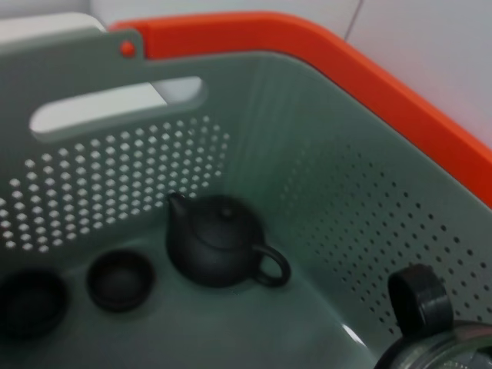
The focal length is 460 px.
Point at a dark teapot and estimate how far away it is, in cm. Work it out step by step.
Pixel: (217, 247)
Opposite edges: (227, 286), (230, 198)
Size in pixels = √((230 - 227)² + (286 - 198)²) = 88 px
Real size ≈ 7.3 cm
Depth = focal length · real size / size in pixels = 460 · 7.3 / 88 = 38.2 cm
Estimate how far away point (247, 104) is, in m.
0.353
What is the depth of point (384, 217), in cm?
31.8
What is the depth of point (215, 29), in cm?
29.2
